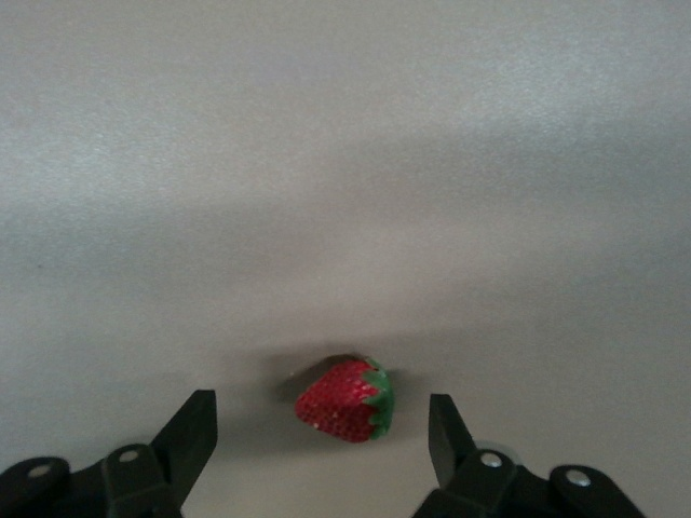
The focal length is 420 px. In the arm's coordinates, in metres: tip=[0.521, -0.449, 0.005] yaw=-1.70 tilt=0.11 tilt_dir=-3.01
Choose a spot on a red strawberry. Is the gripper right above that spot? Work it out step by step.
Red strawberry: pixel (349, 404)
Going straight down, the gripper lands at: (322, 421)
Error right in the image ≈ 0.011 m
Error up in the image ≈ 0.016 m
Image right, in the arm's axes = (cos(yaw), sin(yaw)) = (cos(-1.70), sin(-1.70)) = (-0.129, -0.992)
Image up, in the arm's axes = (-sin(yaw), cos(yaw)) = (0.992, -0.129)
Move = error right × image right + error up × image up = 0.011 × (-0.129, -0.992) + 0.016 × (0.992, -0.129) = (0.014, -0.013) m
New position = tip + move = (0.521, -0.449) + (0.014, -0.013) = (0.535, -0.462) m
Length of the move = √(0.014² + (-0.013)²) = 0.019 m
Lined up (within 0.02 m)? 0.019 < 0.02, so yes
